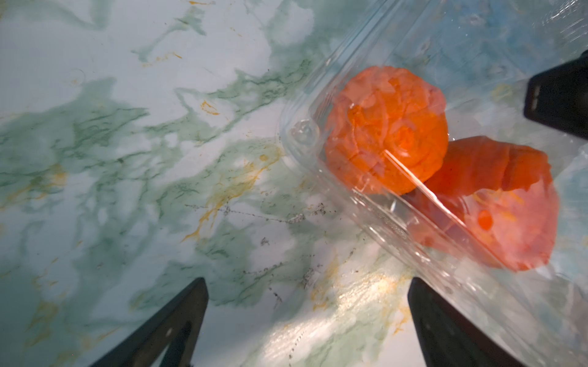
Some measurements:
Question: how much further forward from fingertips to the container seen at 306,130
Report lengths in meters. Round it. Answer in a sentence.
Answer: Ignoring sideways offset, the container seen at 306,130 is ahead of the fingertips along the tool axis by 0.08 meters.

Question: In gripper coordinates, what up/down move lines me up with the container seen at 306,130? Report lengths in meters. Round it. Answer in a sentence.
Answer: The gripper's vertical error to the container seen at 306,130, expressed in its own frame, is 0.05 meters up.

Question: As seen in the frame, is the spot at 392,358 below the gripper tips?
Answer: Yes.

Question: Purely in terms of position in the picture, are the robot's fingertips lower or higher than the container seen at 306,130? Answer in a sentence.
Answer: In the picture, the robot's fingertips appear lower than the container seen at 306,130.

